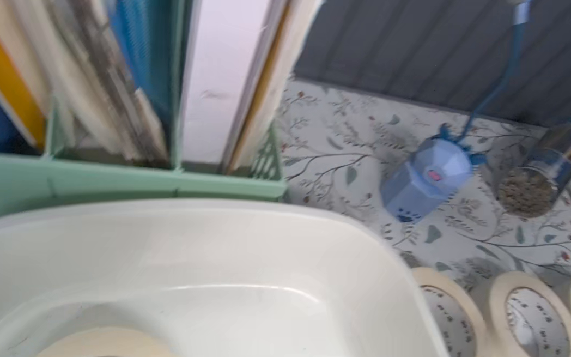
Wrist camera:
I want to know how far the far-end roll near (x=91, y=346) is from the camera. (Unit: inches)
8.7

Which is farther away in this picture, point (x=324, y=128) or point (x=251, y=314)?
point (x=324, y=128)

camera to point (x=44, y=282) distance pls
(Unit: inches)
9.6

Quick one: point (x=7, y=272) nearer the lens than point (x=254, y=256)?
Yes.

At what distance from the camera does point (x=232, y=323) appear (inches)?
11.7

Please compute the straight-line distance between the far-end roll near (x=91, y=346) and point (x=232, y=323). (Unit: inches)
4.4

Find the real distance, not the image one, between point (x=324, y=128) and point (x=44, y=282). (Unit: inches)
13.4

